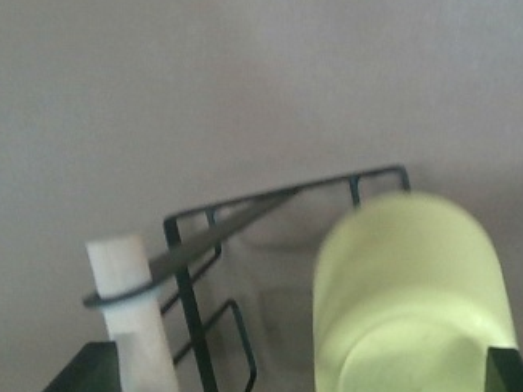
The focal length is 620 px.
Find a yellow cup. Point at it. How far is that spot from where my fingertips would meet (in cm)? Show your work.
Where the fingertips would meet: at (308, 360), depth ≈ 16.4 cm
Yellow cup: at (405, 344), depth ≈ 16.2 cm
Ahead = object depth - fingertip depth = 16.2 - 16.4 = -0.2 cm
Right of the fingertips ≈ 2.5 cm
Down from the fingertips ≈ -0.5 cm
Total distance = sqrt(ahead^2 + right^2 + down^2) = sqrt((-0.2)^2 + 2.5^2 + (-0.5)^2) = 2.6 cm
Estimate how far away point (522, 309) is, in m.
0.311
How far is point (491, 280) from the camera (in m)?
0.186
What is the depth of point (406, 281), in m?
0.170
